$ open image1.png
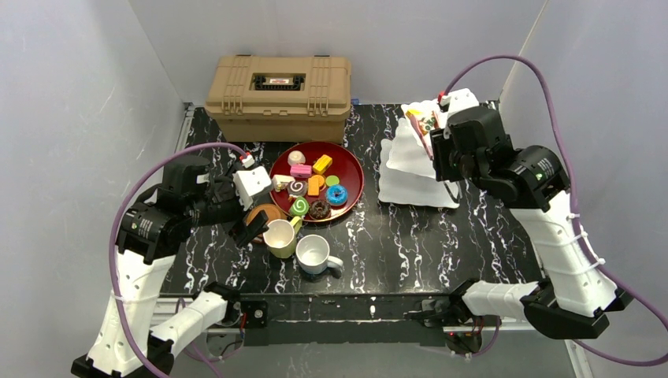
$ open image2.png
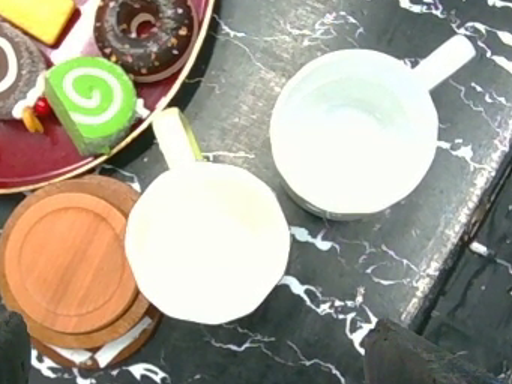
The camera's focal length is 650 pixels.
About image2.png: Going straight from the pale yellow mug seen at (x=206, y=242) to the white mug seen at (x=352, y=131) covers 98 mm.
